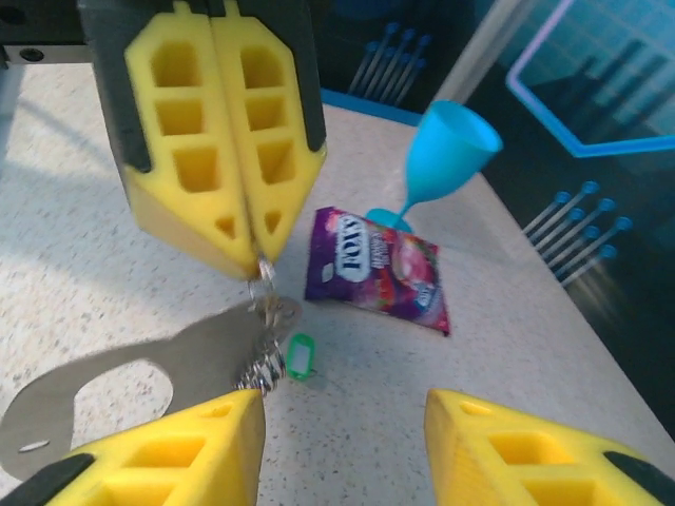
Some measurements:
(1) Tell me whether the purple packet sits left of the fingers.
a) Yes
b) No
Solution: b
(2) what is distance of the purple packet to the camera
a) 0.07 m
b) 0.43 m
c) 0.24 m
d) 0.13 m
Solution: b
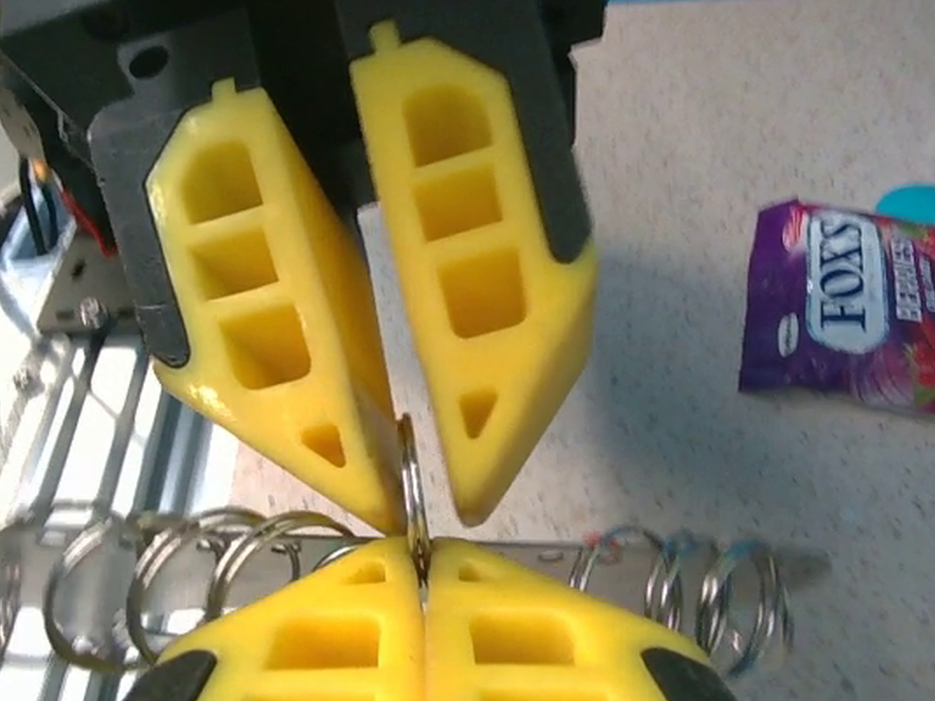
(3) Tell me whether the purple snack packet sits left of the fingers.
a) No
b) Yes
Solution: a
(4) what is distance of the purple snack packet to the camera
a) 0.34 m
b) 0.22 m
Solution: a
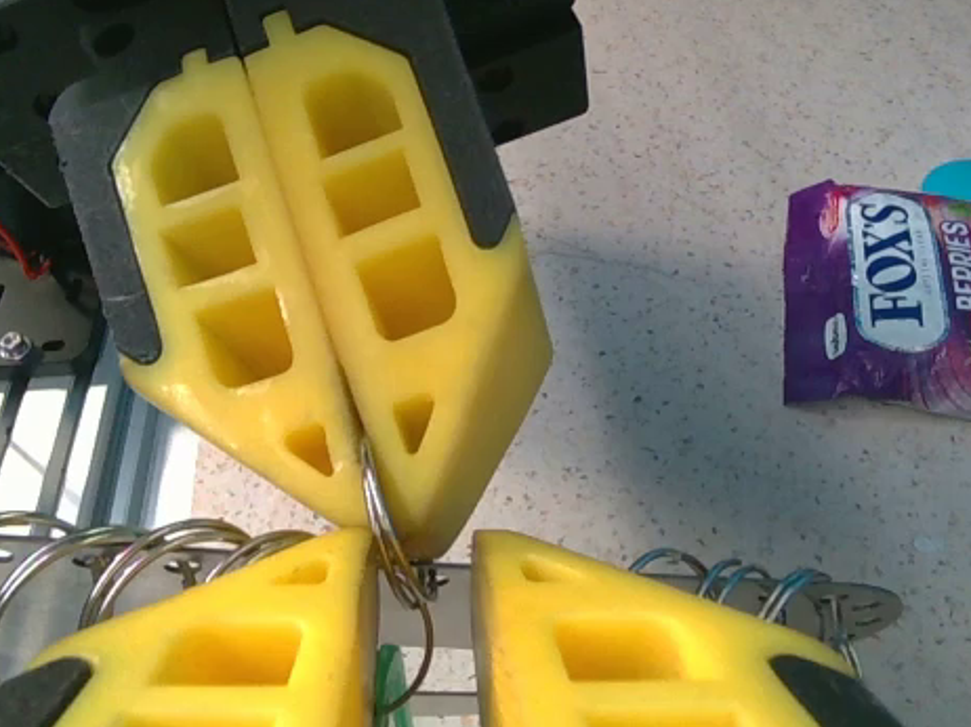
(5) Tell me whether the snack packet sits left of the fingers.
a) Yes
b) No
Solution: b
(6) what is distance of the snack packet to the camera
a) 0.17 m
b) 0.34 m
Solution: b
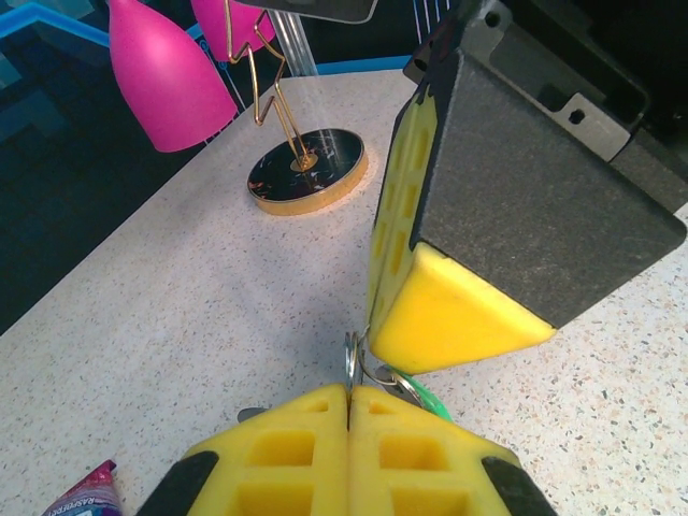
(7) Tell me whether the purple snack packet sits left of the fingers.
a) Yes
b) No
Solution: a
(8) what is distance of the purple snack packet to the camera
a) 0.58 m
b) 0.83 m
c) 0.29 m
d) 0.41 m
Solution: c
